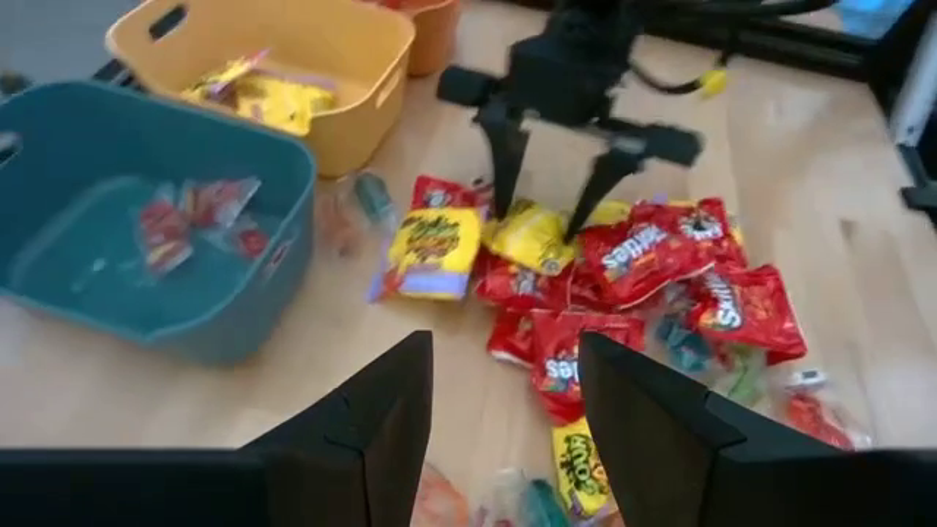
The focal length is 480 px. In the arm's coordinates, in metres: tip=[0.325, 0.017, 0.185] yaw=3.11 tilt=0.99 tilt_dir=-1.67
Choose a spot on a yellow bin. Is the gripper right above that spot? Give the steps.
Yellow bin: pixel (337, 38)
Going straight down, the gripper lands at: (455, 507)
Error right in the picture ~ -0.117 m
Error up in the picture ~ 0.358 m
Picture right, in the arm's axes = (cos(yaw), sin(yaw)) = (cos(3.11), sin(3.11)) = (-1.000, 0.032)
Picture up, in the arm's axes = (-sin(yaw), cos(yaw)) = (-0.032, -1.000)
Move = error right * picture right + error up * picture up = -0.117 * (-1.000, 0.032) + 0.358 * (-0.032, -1.000) = (0.106, -0.362) m
Goal = tip + move = (0.325, 0.017) + (0.106, -0.362) = (0.431, -0.345) m
Length of the move = sqrt(0.106**2 + (-0.362)**2) = 0.377 m
Lined up (within 0.02 m)? 0.377 >= 0.02, so no
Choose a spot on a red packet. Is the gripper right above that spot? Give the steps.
Red packet: pixel (740, 312)
Going straight down, the gripper lands at: (455, 507)
Error right in the picture ~ 0.183 m
Error up in the picture ~ 0.114 m
Picture right, in the arm's axes = (cos(yaw), sin(yaw)) = (cos(3.11), sin(3.11)) = (-1.000, 0.032)
Picture up, in the arm's axes = (-sin(yaw), cos(yaw)) = (-0.032, -1.000)
Move = error right * picture right + error up * picture up = 0.183 * (-1.000, 0.032) + 0.114 * (-0.032, -1.000) = (-0.187, -0.108) m
Goal = tip + move = (0.325, 0.017) + (-0.187, -0.108) = (0.138, -0.091) m
Length of the move = sqrt((-0.187)**2 + (-0.108)**2) = 0.216 m
Lined up (within 0.02 m)? 0.216 >= 0.02, so no
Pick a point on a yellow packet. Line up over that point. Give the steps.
Yellow packet: pixel (521, 239)
Going straight down, the gripper lands at: (455, 507)
Error right in the picture ~ 0.040 m
Error up in the picture ~ 0.166 m
Picture right, in the arm's axes = (cos(yaw), sin(yaw)) = (cos(3.11), sin(3.11)) = (-1.000, 0.032)
Picture up, in the arm's axes = (-sin(yaw), cos(yaw)) = (-0.032, -1.000)
Move = error right * picture right + error up * picture up = 0.040 * (-1.000, 0.032) + 0.166 * (-0.032, -1.000) = (-0.045, -0.165) m
Goal = tip + move = (0.325, 0.017) + (-0.045, -0.165) = (0.280, -0.148) m
Length of the move = sqrt((-0.045)**2 + (-0.165)**2) = 0.171 m
Lined up to begin with (within 0.02 m)? 0.171 >= 0.02, so no
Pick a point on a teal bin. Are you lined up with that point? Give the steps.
Teal bin: pixel (98, 144)
Going straight down, the gripper lands at: (455, 507)
Error right in the picture ~ -0.263 m
Error up in the picture ~ 0.220 m
Picture right, in the arm's axes = (cos(yaw), sin(yaw)) = (cos(3.11), sin(3.11)) = (-1.000, 0.032)
Picture up, in the arm's axes = (-sin(yaw), cos(yaw)) = (-0.032, -1.000)
Move = error right * picture right + error up * picture up = -0.263 * (-1.000, 0.032) + 0.220 * (-0.032, -1.000) = (0.256, -0.228) m
Goal = tip + move = (0.325, 0.017) + (0.256, -0.228) = (0.581, -0.211) m
Length of the move = sqrt(0.256**2 + (-0.228)**2) = 0.343 m
Lined up (within 0.02 m)? 0.343 >= 0.02, so no
